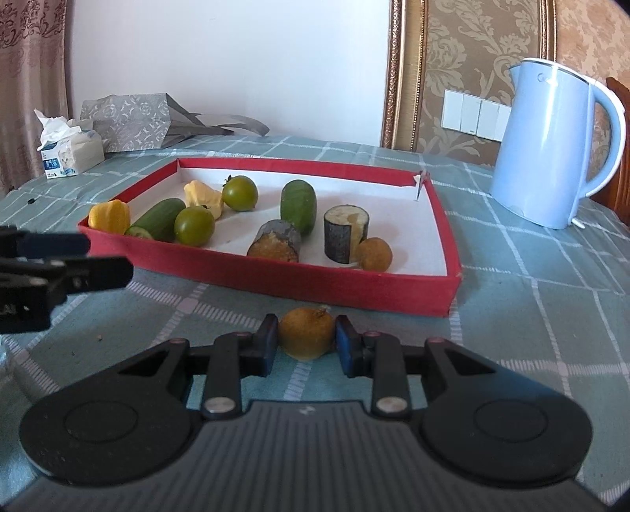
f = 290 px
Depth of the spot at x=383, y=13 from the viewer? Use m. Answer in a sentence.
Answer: Along the camera's viewing axis, the spot at x=383, y=13 is 0.52 m out.
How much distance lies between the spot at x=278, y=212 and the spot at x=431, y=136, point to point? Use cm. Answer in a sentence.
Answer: The distance of the spot at x=278, y=212 from the spot at x=431, y=136 is about 48 cm.
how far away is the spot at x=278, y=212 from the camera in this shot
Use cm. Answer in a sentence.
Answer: In camera coordinates, the spot at x=278, y=212 has a depth of 29 cm.
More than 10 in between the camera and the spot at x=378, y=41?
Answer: Yes
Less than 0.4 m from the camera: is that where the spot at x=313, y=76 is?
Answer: No
